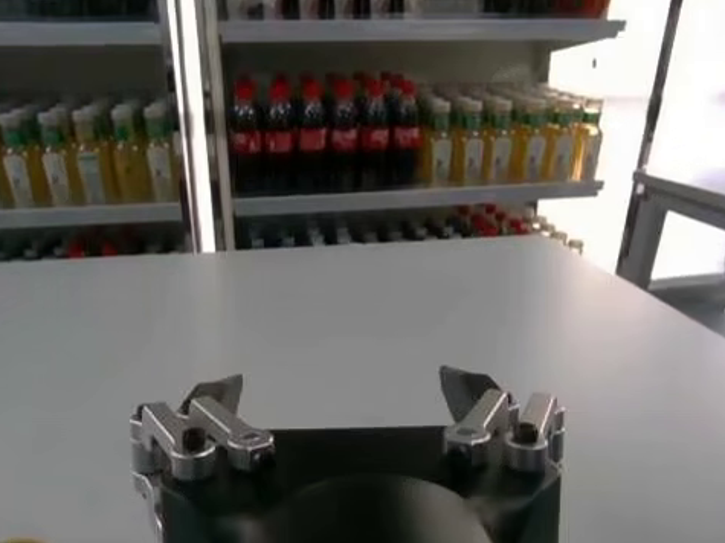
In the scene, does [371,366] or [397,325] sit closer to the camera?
[371,366]

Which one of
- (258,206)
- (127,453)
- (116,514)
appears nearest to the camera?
(116,514)

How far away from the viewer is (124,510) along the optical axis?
0.821 feet

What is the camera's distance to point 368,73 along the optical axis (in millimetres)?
1386

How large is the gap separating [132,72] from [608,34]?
1154 millimetres

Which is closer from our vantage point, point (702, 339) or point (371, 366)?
point (371, 366)

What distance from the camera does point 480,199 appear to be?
118.7cm

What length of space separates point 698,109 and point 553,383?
6.817 feet

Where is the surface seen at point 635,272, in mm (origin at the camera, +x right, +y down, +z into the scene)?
(587, 2, 1124)

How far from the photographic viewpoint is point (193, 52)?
90.1 cm

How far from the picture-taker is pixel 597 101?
1204 millimetres

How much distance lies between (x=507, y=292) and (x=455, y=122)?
0.75 meters

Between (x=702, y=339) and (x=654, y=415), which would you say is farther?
(x=702, y=339)

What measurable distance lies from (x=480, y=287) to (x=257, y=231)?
89.2 centimetres

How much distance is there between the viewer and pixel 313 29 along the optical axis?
3.329ft

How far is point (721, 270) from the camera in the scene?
7.646 feet

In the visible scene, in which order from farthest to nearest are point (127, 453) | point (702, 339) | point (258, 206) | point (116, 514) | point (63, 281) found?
point (258, 206) → point (63, 281) → point (702, 339) → point (127, 453) → point (116, 514)

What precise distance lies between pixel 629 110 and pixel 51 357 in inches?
75.78

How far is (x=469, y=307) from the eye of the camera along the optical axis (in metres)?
0.47

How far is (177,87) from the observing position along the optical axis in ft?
2.97

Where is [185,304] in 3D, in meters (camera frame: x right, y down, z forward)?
(-0.168, 0.031, 0.469)

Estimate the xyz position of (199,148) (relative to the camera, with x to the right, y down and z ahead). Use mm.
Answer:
(-312, -234, 945)

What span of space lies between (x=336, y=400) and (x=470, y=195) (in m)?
0.91
